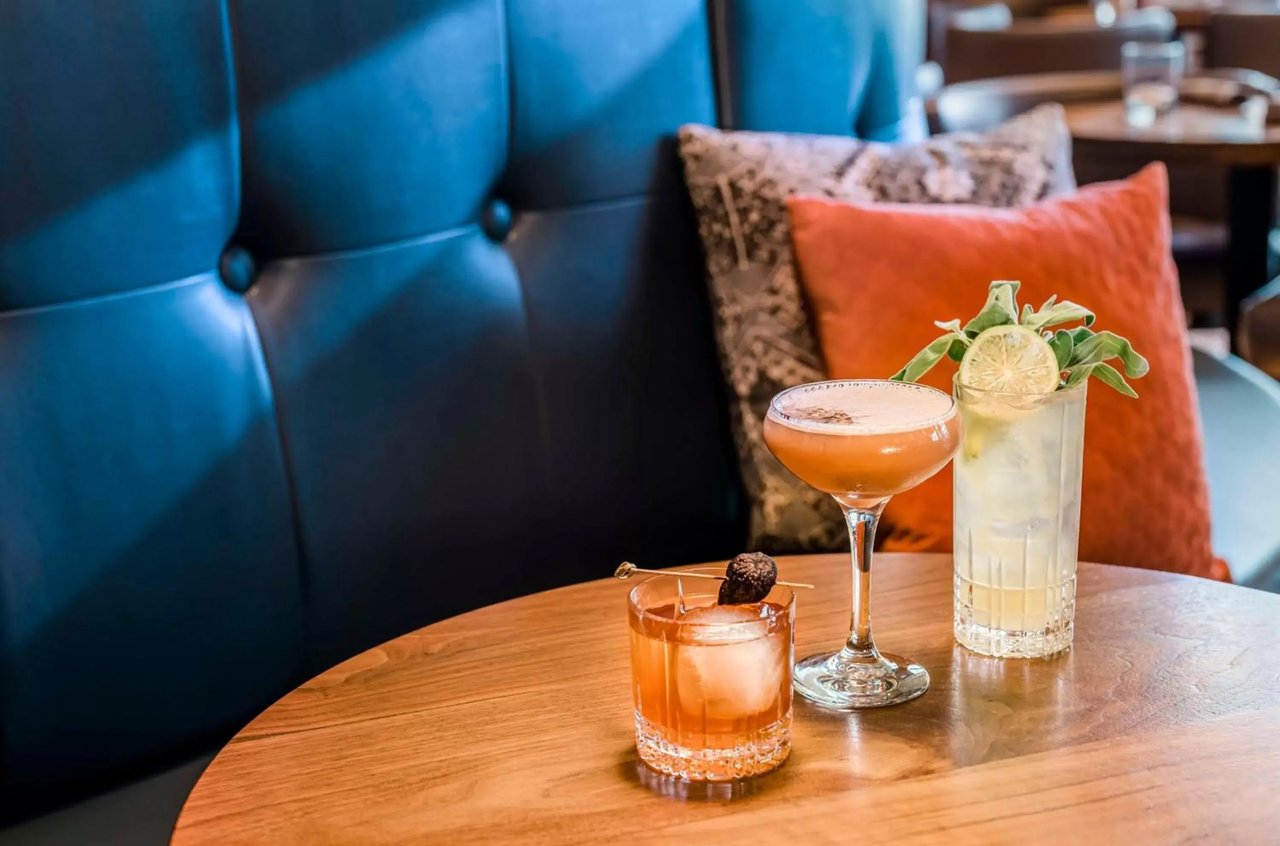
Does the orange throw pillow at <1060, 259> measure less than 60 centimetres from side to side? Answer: yes
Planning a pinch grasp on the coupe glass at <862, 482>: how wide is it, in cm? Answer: about 8.6 centimetres
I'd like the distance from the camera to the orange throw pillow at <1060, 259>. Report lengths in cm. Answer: about 150.9 centimetres
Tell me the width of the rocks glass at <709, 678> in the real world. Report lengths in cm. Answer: about 7.7 centimetres
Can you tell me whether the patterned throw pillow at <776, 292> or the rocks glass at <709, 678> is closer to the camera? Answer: the rocks glass
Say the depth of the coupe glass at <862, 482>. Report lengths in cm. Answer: about 110.6 centimetres
